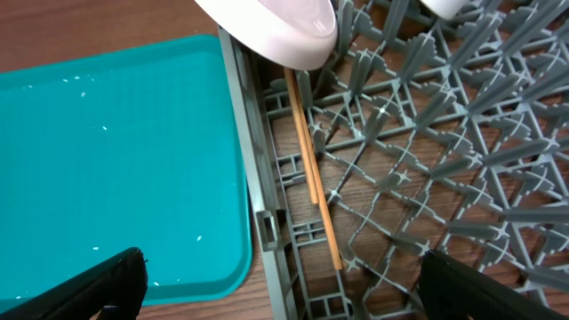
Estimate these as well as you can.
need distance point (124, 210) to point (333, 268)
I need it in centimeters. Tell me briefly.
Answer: Measured point to point, point (124, 210) and point (333, 268) are 24.7 centimeters apart.
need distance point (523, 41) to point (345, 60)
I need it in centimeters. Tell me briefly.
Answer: Measured point to point, point (523, 41) and point (345, 60) are 16.5 centimeters apart.
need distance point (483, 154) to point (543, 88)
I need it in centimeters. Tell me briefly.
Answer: Measured point to point, point (483, 154) and point (543, 88) are 7.2 centimeters apart.
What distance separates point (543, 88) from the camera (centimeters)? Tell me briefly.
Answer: Measured from the camera, point (543, 88) is 25.0 centimeters away.
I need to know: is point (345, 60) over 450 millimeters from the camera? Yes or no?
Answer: No
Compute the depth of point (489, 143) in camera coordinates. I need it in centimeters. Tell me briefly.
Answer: The estimated depth of point (489, 143) from the camera is 28.4 centimeters.
